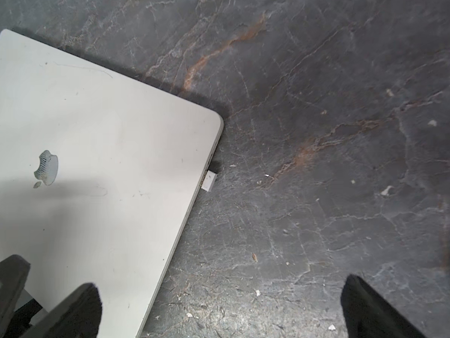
Query: How far does the wireless mouse receiver at column 209, row 179 sit to either side of the jaws? [m]
Result: 0.007 to the left
Query: What offset, measured in the gripper's frame, separates the fingertips from the laptop at column 96, row 128? [m]
Result: 0.122 to the left, 0.002 up, 0.173 forward
Query: How far ahead, along the approach direction, is the wireless mouse receiver at column 209, row 179 from the gripper fingers? [m]
Result: 0.117
